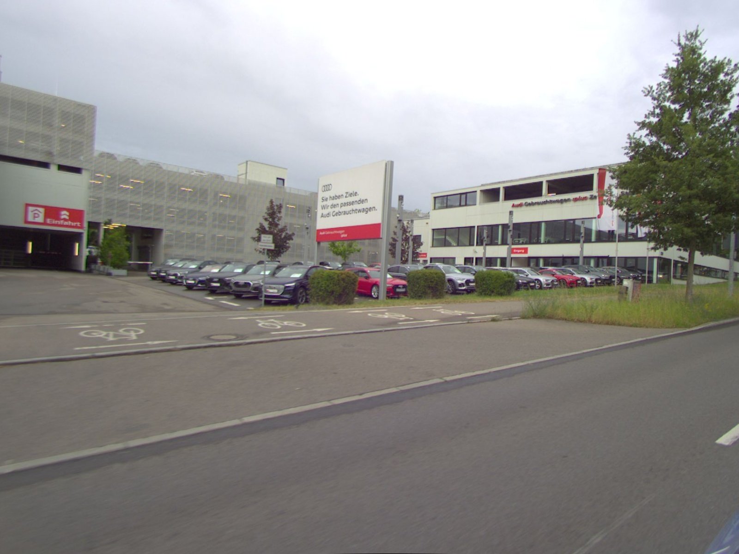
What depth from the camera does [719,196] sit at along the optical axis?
15.9 m

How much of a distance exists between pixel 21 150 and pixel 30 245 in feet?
61.3

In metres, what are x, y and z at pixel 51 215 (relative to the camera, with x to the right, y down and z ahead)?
(-32.85, -6.16, 49.30)

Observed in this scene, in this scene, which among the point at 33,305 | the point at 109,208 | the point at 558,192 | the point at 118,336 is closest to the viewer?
the point at 118,336

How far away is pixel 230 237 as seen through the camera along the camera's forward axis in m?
60.4

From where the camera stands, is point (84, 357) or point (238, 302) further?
point (238, 302)

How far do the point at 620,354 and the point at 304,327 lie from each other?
249 inches

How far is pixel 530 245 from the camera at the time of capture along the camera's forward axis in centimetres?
5252

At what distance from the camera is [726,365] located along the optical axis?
24.4 feet

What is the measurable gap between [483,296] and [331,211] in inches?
371

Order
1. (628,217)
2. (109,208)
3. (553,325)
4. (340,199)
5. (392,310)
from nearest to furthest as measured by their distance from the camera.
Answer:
(553,325)
(392,310)
(628,217)
(340,199)
(109,208)

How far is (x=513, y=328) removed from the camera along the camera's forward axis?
11.2 m

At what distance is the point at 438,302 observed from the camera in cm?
1628

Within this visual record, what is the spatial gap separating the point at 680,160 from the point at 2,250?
73.6 m

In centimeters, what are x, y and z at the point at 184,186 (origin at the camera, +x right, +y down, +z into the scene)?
(-2234, -1055, 5689)

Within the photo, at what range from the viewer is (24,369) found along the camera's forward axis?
6206mm

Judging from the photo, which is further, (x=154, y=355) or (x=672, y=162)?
(x=672, y=162)

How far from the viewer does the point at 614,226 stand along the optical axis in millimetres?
29364

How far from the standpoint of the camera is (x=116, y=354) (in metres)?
7.05

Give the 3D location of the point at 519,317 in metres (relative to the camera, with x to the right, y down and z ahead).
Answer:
(4.37, 1.14, 13.09)

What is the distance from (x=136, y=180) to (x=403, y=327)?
52.4 m

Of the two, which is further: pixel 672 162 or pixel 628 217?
pixel 628 217

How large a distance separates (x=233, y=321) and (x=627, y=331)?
978 cm
